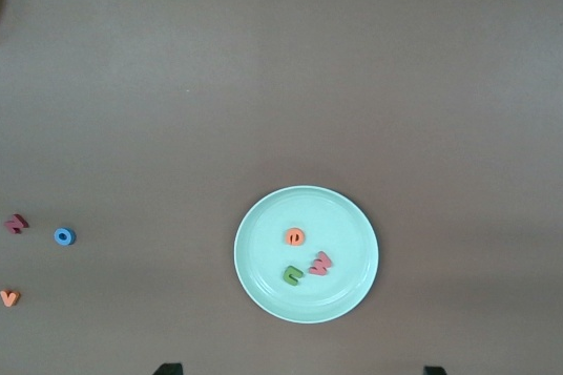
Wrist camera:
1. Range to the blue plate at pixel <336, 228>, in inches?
22.2
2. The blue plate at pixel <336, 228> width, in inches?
7.7
